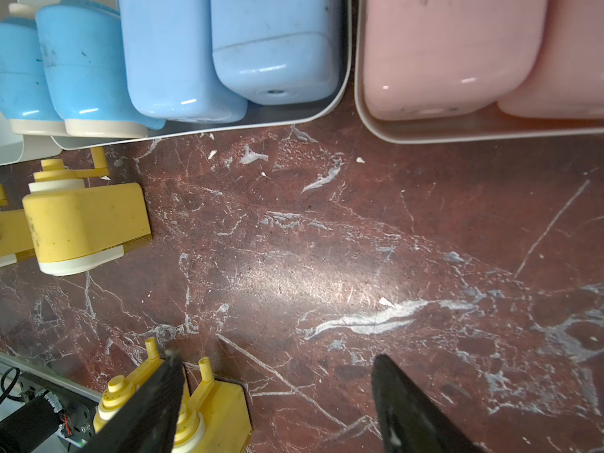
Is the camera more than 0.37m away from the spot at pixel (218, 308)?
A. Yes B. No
B
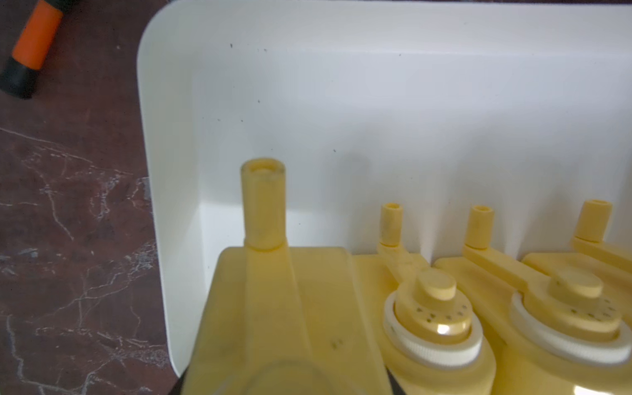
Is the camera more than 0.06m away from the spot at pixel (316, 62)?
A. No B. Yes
B
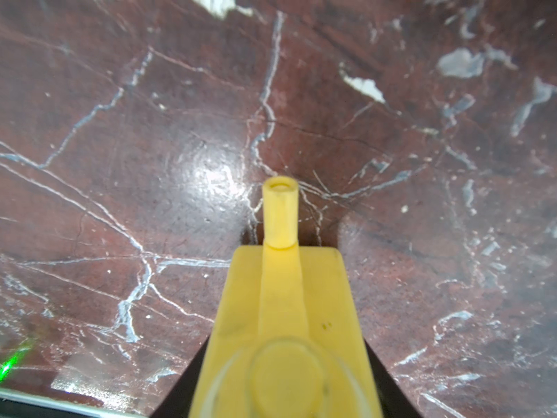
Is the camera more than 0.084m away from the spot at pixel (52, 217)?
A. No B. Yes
B
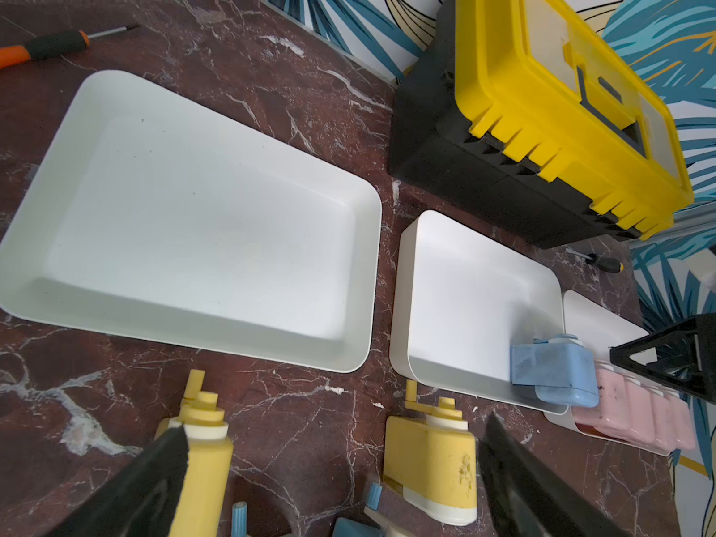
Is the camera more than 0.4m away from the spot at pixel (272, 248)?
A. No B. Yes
A
